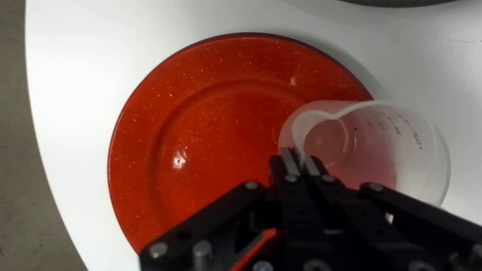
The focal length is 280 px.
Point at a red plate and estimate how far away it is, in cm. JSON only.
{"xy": [211, 104], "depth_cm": 25.3}
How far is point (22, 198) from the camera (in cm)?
120.8
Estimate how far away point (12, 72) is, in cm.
109.0
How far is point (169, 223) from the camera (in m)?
0.28
